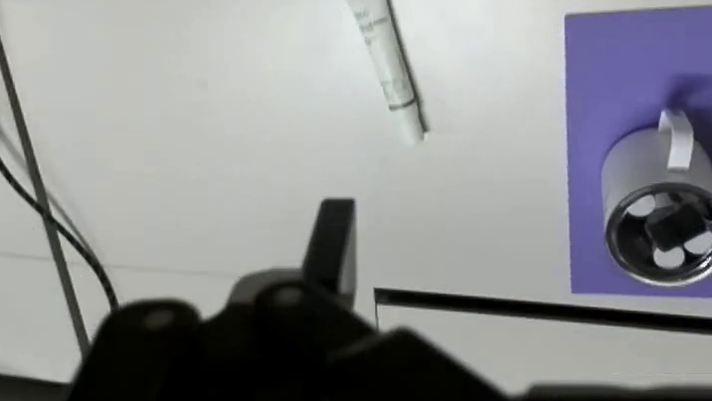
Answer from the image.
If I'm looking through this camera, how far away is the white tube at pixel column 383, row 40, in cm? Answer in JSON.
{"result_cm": 56.9}

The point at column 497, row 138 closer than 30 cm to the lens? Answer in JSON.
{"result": false}

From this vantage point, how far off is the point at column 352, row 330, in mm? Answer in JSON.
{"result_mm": 107}

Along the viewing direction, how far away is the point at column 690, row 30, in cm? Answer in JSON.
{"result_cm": 51.3}

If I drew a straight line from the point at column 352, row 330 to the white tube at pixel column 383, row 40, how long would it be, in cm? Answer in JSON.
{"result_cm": 48.5}

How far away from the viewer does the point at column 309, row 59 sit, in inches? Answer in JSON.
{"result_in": 24.0}

